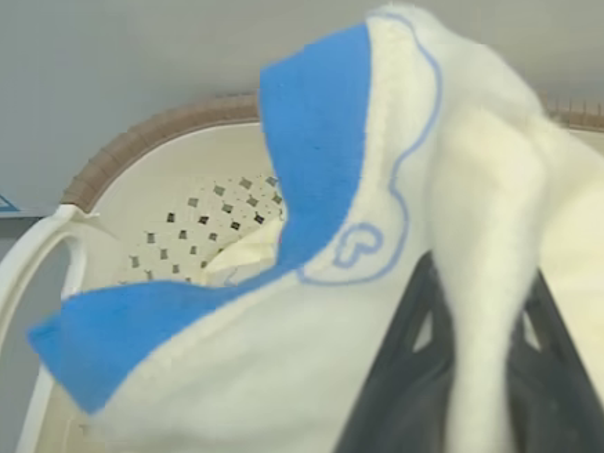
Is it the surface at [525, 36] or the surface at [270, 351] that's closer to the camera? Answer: The surface at [270, 351]
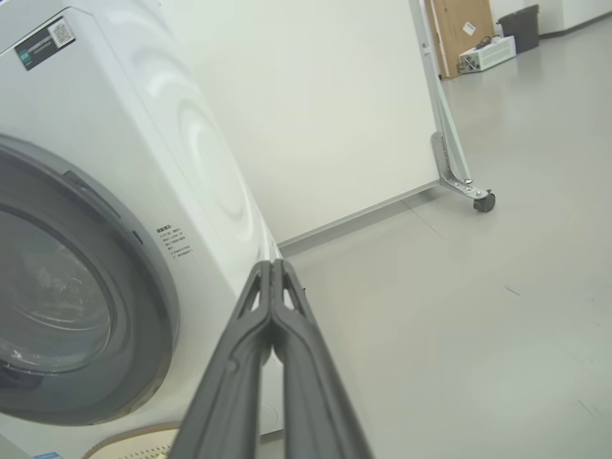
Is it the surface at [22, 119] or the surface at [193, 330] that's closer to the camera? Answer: The surface at [22, 119]
